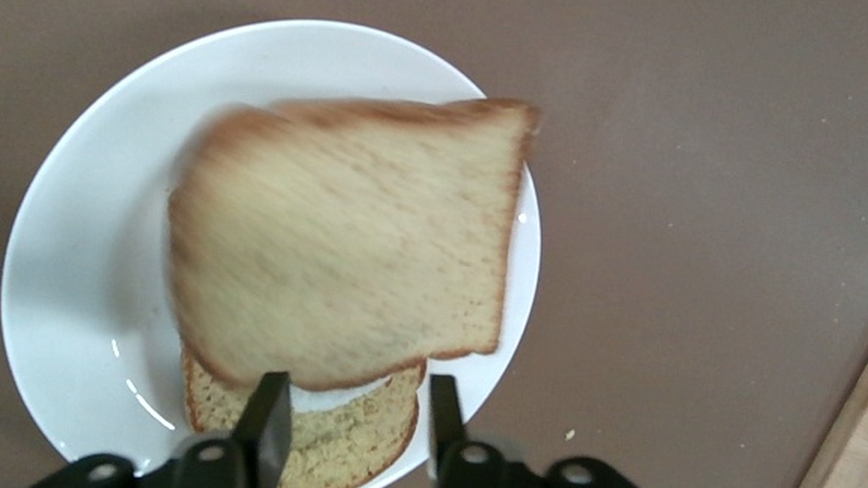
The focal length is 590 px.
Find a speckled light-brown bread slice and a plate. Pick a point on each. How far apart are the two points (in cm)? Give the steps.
Speckled light-brown bread slice: pixel (342, 228), depth ≈ 21.3 cm
Plate: pixel (91, 341), depth ≈ 22.5 cm
Gap in the image plane ≈ 10.9 cm
Depth gap = 22.5 − 21.3 = 1.2 cm
Distance = √(gap in the image plane² + depth gap²) = √(10.9² + 1.2²) = 11.0 cm
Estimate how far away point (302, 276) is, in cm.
21.0
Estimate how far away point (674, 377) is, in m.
0.409
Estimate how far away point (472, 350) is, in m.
0.238
